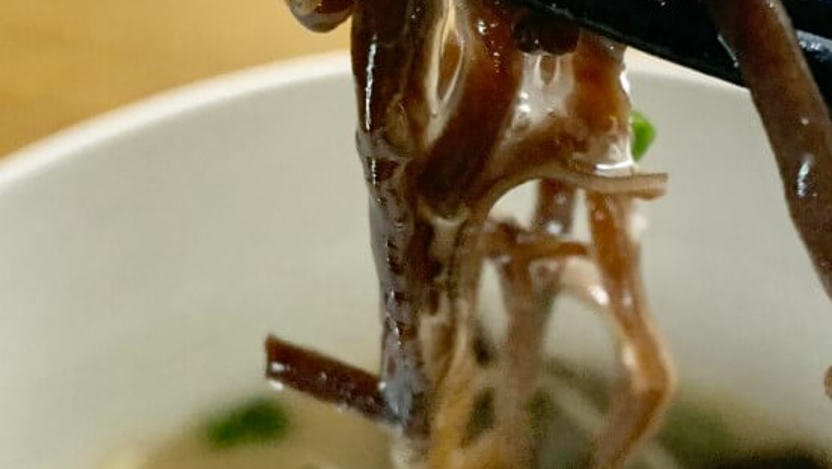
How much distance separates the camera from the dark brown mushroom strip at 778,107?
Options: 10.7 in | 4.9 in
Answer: 4.9 in
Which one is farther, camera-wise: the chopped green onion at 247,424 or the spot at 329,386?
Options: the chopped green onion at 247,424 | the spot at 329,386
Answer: the chopped green onion at 247,424
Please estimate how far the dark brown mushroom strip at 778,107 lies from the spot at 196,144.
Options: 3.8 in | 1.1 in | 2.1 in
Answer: 3.8 in
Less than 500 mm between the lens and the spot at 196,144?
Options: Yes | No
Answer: Yes
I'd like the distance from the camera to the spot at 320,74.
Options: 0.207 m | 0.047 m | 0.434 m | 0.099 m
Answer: 0.207 m
